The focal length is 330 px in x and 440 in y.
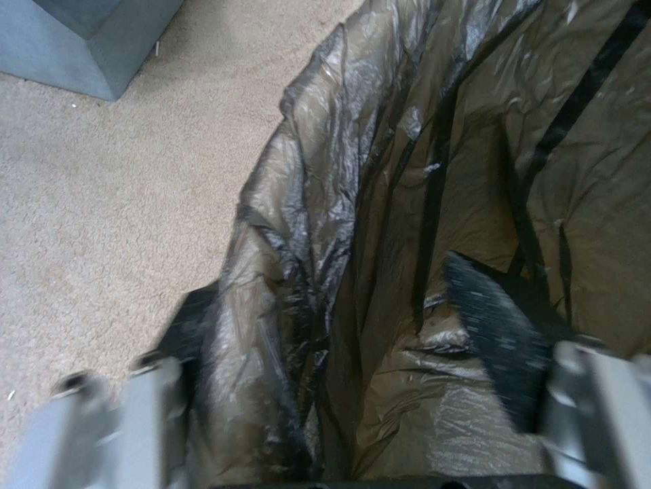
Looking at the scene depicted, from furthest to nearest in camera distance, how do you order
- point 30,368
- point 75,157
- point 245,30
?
1. point 245,30
2. point 75,157
3. point 30,368

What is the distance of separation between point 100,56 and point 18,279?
236 millimetres

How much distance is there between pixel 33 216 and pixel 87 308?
14.1 cm

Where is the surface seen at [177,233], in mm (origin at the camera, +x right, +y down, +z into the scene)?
(-180, -9, 402)

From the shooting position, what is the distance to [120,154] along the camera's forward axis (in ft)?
1.485

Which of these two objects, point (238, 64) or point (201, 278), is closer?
point (201, 278)

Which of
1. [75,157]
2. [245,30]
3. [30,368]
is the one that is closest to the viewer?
[30,368]

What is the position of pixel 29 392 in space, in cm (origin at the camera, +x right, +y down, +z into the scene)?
(-30.3, 11.4, 33.5)

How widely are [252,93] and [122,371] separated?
32.4 centimetres

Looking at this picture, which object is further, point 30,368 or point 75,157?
point 75,157

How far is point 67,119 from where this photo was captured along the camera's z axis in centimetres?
48.0

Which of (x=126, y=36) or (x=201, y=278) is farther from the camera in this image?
(x=126, y=36)

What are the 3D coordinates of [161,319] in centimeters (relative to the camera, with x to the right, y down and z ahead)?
(-18.0, 6.2, 36.1)

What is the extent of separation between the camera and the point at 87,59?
0.440 meters

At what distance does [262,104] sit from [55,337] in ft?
1.082

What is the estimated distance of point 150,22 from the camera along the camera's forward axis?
1.673 ft

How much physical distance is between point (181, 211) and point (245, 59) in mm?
223

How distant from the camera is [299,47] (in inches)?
20.74

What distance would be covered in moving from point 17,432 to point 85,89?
1.167 feet

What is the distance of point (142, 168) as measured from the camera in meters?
0.442

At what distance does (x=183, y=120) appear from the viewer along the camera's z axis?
47.5 centimetres

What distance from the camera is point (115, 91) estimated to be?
484mm

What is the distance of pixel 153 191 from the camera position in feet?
1.404
